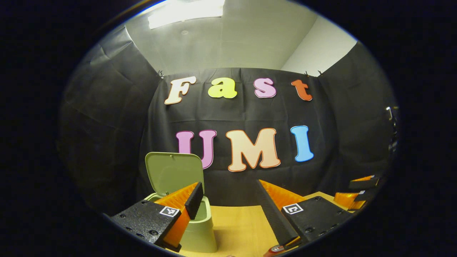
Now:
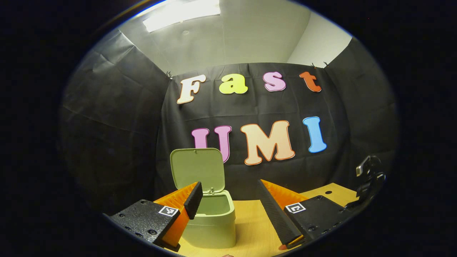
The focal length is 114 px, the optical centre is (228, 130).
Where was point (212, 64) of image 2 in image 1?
[205, 67]
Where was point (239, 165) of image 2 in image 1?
[222, 171]
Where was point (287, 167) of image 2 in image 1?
[271, 176]
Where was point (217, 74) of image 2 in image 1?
[208, 77]
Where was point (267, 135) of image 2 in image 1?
[253, 142]
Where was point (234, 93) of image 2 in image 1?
[223, 97]
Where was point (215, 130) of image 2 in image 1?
[200, 133]
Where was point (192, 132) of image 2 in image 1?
[177, 135]
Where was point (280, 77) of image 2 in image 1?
[271, 83]
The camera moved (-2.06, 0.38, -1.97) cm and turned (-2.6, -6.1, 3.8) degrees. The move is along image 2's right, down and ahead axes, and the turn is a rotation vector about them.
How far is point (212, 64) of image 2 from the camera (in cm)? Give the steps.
Match in image 1: (205, 67)
Lens distortion: too large to triangulate
Depth by eye ≈ 193.1 cm
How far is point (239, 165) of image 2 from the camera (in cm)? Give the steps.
Match in image 1: (222, 171)
Lens distortion: too large to triangulate
Depth by eye ≈ 71.8 cm
